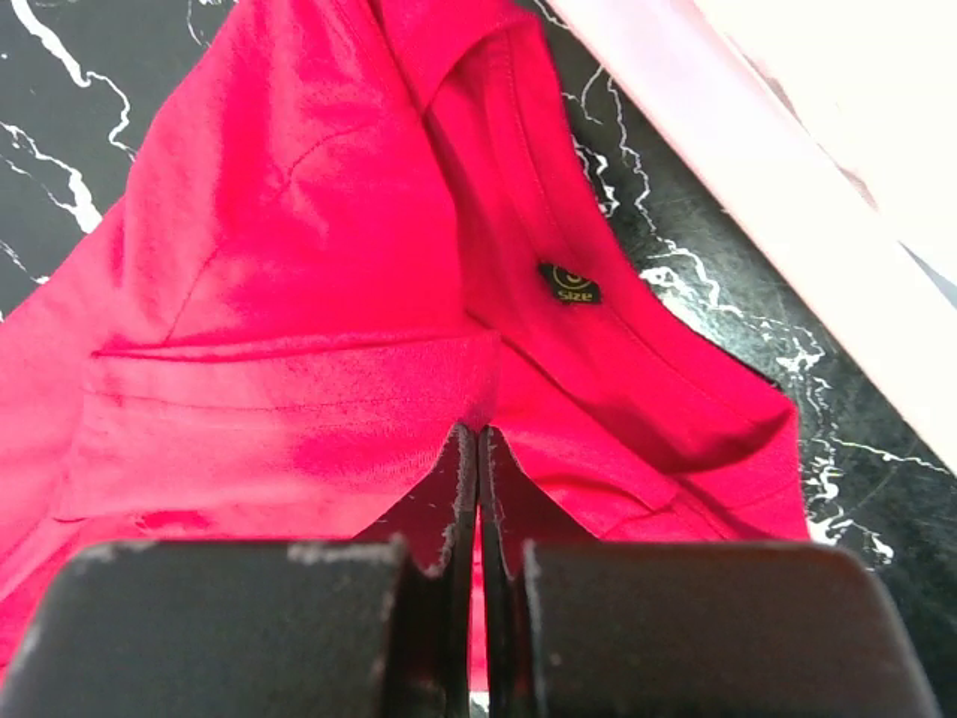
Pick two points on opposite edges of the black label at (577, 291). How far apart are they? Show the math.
Real size ≈ 2.0 cm
Endpoints: (545, 277), (600, 301)
Apparent size = √((600 - 545)² + (301 - 277)²) = 60 px
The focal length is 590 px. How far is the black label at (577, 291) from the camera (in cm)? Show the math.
Depth = focal length · real size / apparent size = 590 · 2.0 / 60 = 19.7 cm
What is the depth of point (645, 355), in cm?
19.5
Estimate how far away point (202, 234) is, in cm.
18.4
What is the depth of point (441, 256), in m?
0.182
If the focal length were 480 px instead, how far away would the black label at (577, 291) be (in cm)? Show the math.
Depth = focal length · real size / apparent size = 480 · 2.0 / 60 = 16.0 cm
